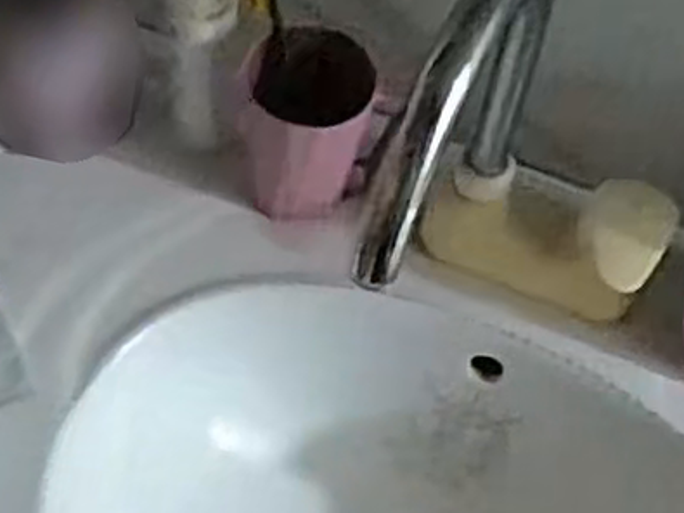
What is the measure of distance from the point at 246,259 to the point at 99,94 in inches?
5.37

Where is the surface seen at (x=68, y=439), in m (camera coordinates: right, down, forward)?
(-0.154, 0.103, 0.685)

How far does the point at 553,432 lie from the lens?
0.764m

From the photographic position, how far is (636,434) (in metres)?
0.738

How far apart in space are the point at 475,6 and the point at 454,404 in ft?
1.182

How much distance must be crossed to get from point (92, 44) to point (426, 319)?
27.0 centimetres

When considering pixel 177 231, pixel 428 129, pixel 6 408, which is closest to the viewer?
pixel 428 129

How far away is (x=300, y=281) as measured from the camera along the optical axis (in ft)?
2.502

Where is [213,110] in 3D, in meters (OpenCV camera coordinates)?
(-0.079, -0.090, 0.750)

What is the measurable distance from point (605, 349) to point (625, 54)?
0.596 ft

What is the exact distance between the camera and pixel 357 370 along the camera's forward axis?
788 mm

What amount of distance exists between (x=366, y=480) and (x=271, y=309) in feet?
0.455

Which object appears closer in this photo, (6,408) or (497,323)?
(6,408)

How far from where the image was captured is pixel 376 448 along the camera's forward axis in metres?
0.802

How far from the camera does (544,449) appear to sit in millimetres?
767

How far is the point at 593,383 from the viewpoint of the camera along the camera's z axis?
2.466 ft

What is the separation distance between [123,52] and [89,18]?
0.112 ft

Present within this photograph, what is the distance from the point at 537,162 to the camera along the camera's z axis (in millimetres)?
722

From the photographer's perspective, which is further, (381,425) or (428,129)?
(381,425)

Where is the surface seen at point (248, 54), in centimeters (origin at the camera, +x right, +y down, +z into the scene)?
(-5.4, -11.7, 70.6)

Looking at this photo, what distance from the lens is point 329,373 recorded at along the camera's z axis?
0.787 metres

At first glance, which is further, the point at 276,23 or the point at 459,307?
the point at 459,307

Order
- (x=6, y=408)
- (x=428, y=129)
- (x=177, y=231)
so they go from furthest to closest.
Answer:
(x=177, y=231) > (x=6, y=408) > (x=428, y=129)
